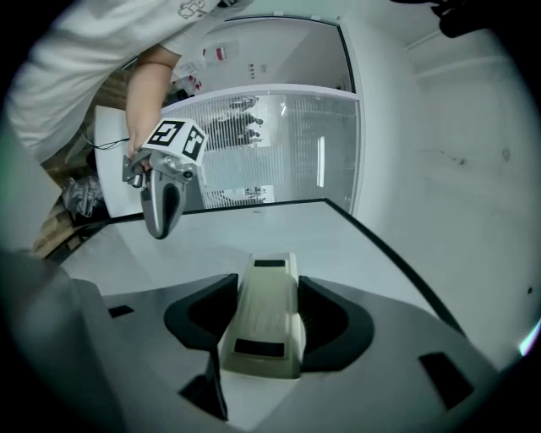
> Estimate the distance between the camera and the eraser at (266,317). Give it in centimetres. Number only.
7.3
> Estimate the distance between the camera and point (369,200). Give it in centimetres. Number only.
111.4
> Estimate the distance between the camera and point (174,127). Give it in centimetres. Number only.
14.8
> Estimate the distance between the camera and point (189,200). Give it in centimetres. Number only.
101.1
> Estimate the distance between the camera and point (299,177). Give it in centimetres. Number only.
101.1
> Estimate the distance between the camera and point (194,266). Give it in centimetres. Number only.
16.4
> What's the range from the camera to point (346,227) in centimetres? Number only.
22.9
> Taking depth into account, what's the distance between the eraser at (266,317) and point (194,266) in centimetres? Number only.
14.2
